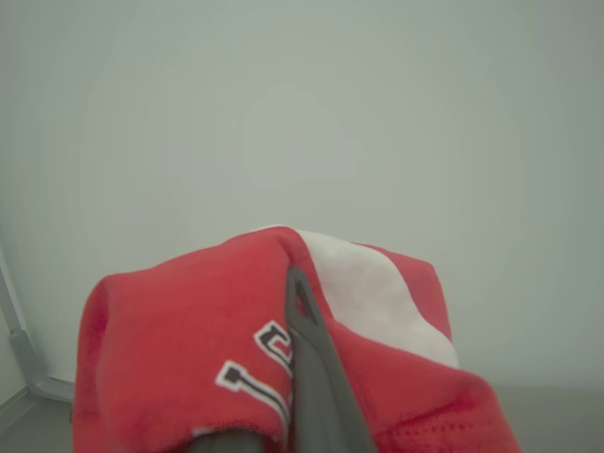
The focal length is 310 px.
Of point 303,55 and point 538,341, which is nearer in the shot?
point 303,55

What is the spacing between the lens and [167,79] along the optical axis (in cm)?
52.3

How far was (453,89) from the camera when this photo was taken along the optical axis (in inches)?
18.20

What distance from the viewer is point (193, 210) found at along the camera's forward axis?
0.581 m

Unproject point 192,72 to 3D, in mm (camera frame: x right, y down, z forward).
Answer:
(-181, -253, 514)

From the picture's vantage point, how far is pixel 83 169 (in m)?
0.595

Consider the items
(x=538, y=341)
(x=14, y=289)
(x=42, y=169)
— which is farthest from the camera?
(x=14, y=289)

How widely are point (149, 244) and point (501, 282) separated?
65.0 cm

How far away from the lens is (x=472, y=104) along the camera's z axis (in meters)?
0.463

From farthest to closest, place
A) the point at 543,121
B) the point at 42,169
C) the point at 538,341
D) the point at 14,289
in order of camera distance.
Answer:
the point at 14,289 > the point at 42,169 > the point at 538,341 > the point at 543,121

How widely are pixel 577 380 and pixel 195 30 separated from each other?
2.872ft

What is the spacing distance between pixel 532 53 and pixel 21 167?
924 mm

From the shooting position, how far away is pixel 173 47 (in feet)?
1.664

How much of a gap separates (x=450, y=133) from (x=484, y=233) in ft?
0.538

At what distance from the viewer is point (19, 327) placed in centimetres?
72.6

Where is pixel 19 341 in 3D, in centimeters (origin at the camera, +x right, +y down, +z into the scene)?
(-73.2, 29.5, 70.9)

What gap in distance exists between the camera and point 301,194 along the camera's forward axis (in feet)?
1.770

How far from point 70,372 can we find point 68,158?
1.874 feet

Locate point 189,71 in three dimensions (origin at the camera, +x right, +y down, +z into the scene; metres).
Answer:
(-0.186, -0.255, 0.514)

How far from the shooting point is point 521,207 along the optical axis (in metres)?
0.489

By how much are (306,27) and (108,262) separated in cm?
59.4

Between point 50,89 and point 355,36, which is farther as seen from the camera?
point 50,89

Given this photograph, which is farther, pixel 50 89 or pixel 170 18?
pixel 50 89
